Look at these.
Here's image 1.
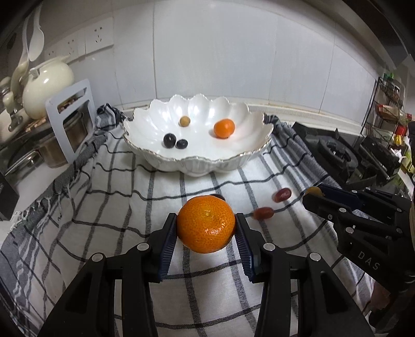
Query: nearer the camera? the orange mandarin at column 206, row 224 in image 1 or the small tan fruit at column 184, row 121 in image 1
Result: The orange mandarin
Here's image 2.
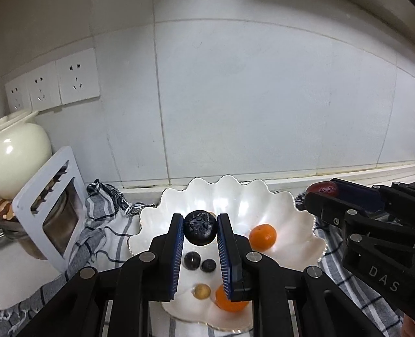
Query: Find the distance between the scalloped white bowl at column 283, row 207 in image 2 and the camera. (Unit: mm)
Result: 342 mm
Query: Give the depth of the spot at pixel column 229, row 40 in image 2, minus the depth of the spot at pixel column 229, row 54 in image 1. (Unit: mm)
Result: -52 mm
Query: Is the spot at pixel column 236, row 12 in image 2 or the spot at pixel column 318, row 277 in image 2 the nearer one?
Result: The spot at pixel column 318, row 277 in image 2
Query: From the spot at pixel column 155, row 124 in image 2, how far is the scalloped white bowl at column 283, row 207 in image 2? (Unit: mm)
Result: 275 mm
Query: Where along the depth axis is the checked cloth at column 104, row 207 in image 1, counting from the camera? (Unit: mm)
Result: 209 mm
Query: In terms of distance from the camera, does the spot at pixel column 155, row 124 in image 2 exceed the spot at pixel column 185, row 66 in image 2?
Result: Yes
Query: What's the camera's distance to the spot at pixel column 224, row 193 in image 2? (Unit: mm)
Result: 385 mm
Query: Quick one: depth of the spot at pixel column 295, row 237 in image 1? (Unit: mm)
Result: 185 mm
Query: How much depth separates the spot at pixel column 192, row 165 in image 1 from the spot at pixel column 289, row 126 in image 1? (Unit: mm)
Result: 125 mm
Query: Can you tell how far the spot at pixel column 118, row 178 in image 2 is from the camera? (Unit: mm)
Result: 393 mm
